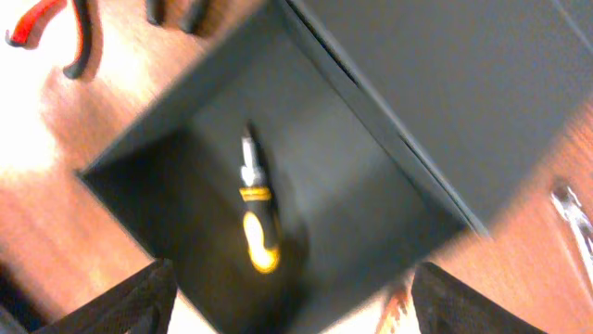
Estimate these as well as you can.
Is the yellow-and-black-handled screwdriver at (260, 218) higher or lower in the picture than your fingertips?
Higher.
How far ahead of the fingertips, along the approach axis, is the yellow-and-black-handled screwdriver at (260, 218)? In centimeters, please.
13.4 centimeters.
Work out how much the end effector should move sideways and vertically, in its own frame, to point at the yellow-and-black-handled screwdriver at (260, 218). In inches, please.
Left 1.1 inches, down 2.8 inches.
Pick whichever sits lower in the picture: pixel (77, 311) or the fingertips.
Pixel (77, 311).
